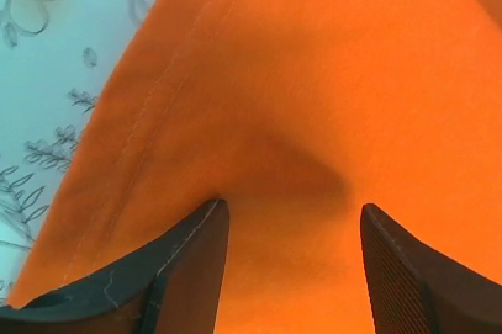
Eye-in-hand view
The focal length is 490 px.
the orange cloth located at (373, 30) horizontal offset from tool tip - right: 24 mm
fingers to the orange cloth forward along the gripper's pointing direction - 37 mm
